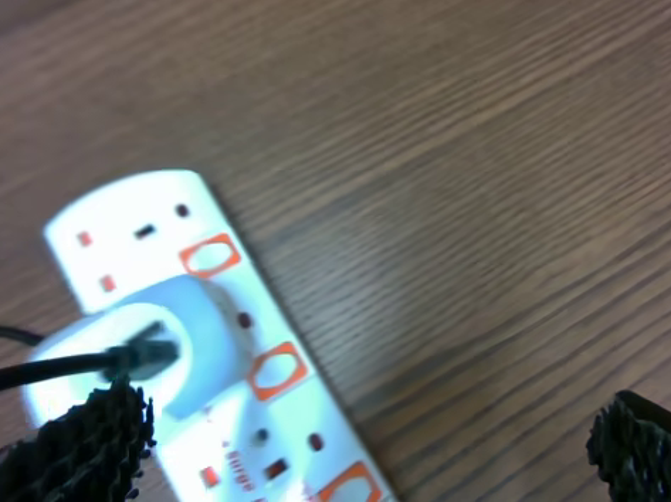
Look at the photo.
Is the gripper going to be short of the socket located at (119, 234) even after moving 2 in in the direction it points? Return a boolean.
True

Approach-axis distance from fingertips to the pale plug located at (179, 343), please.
1.8 in in the pointing direction.

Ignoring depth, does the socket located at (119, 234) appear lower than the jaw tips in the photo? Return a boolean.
False.

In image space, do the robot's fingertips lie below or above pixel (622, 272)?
In the camera image, the robot's fingertips are below pixel (622, 272).

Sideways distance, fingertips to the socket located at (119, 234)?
Probably 4.3 in left.

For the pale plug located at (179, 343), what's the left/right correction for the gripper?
Just about 2.5 in left.

